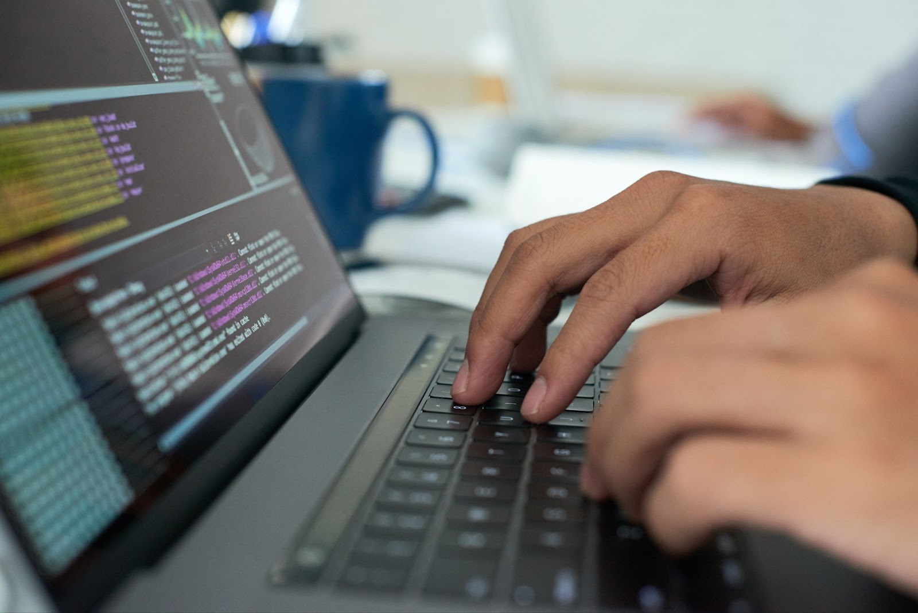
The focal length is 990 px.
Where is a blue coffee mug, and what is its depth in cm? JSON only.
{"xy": [341, 146], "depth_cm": 59.5}
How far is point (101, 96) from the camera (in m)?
0.36
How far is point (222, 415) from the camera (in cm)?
35.9
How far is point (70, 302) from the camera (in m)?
0.32
